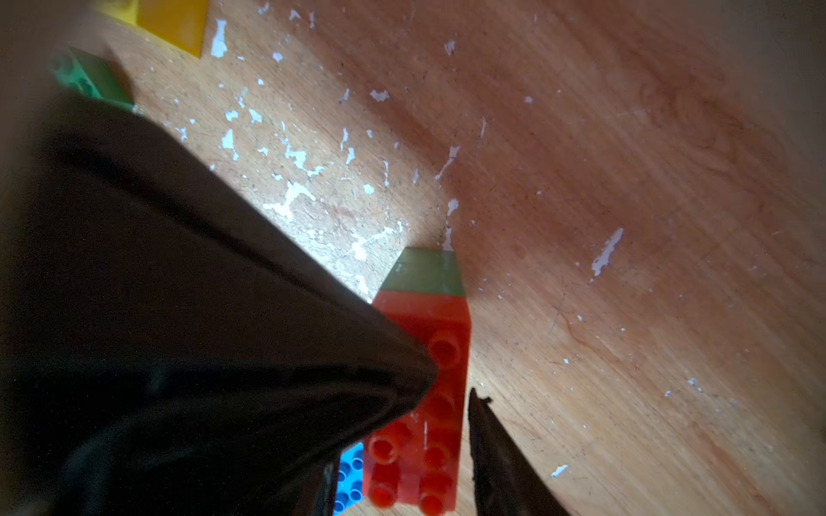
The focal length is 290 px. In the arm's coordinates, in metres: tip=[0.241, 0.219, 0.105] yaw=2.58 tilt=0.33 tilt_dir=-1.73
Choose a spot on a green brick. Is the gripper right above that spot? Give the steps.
Green brick: pixel (81, 70)
Where the gripper would land: (407, 418)
Gap right in the picture ≈ -0.198 m
Gap up in the picture ≈ 0.135 m
Picture right, in the arm's axes = (cos(yaw), sin(yaw)) = (cos(2.58), sin(2.58)) = (-0.846, 0.533)
Picture up, in the arm's axes = (-sin(yaw), cos(yaw)) = (-0.533, -0.846)
Move = gap right × picture right + gap up × picture up = -0.198 × (-0.846, 0.533) + 0.135 × (-0.533, -0.846) = (0.096, -0.220) m
New position = tip + move = (0.241, 0.219) + (0.096, -0.220) = (0.337, -0.001) m
Distance to move = √(0.096² + (-0.220)²) = 0.240 m
Lined up (within 0.02 m)? 0.240 ≥ 0.02, so no
